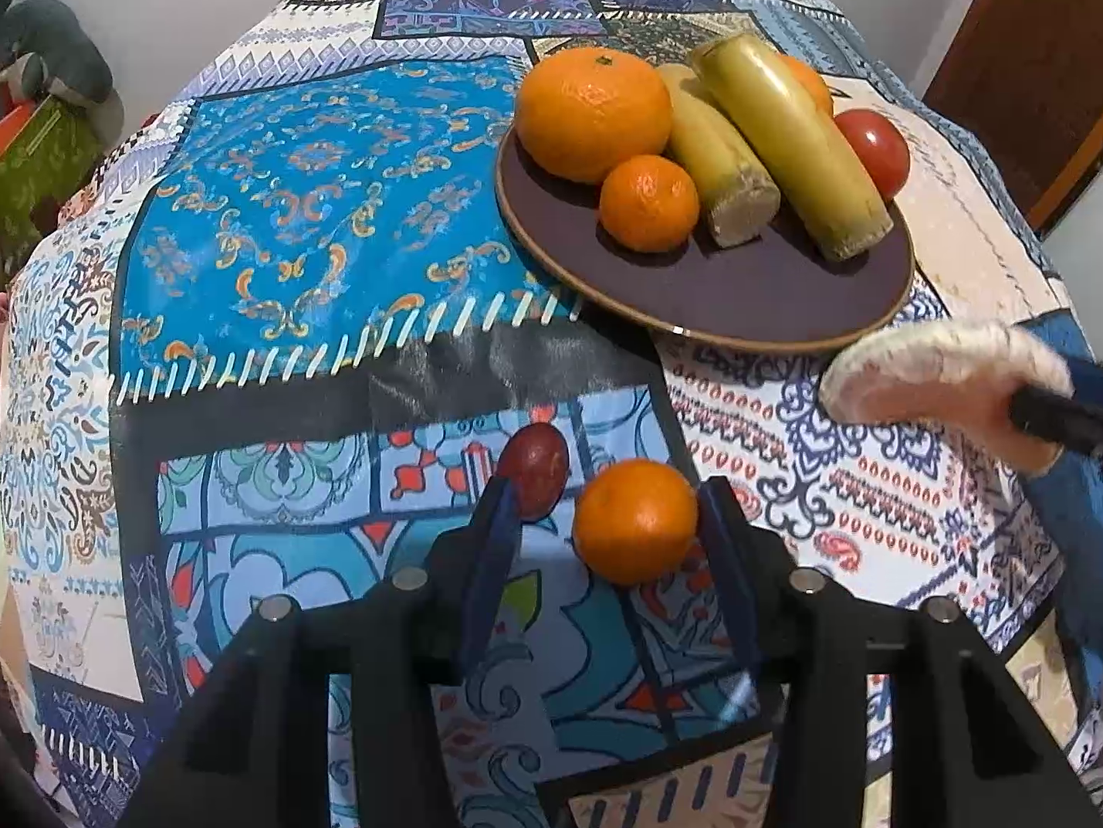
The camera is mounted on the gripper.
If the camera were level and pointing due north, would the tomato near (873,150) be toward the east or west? east
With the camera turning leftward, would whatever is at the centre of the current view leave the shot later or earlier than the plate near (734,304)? later
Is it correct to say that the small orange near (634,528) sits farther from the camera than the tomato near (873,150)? no
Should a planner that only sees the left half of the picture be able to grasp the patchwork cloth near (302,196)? yes
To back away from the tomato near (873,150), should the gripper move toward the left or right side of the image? left
